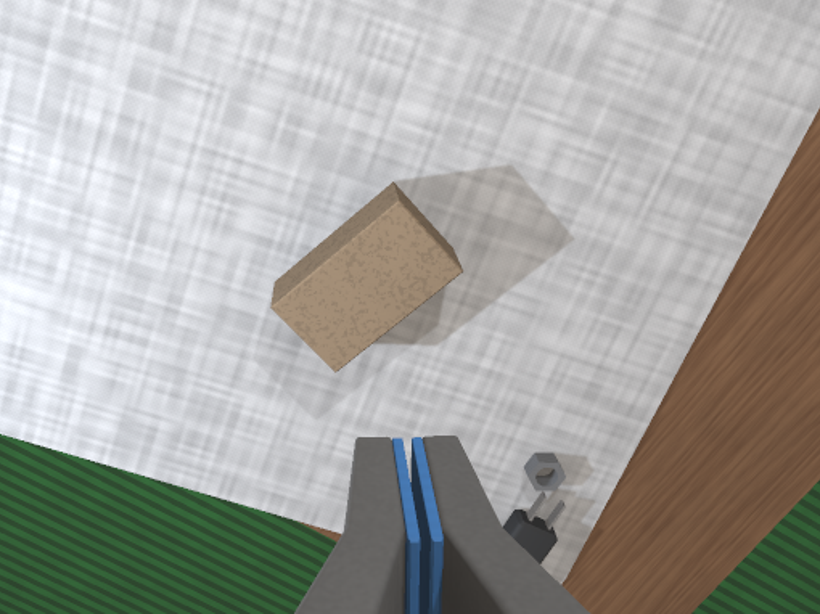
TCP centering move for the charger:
116 mm to the right, 252 mm down
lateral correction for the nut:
125 mm to the right
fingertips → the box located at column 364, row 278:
298 mm
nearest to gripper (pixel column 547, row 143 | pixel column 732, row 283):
Pixel column 547, row 143
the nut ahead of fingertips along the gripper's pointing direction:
312 mm
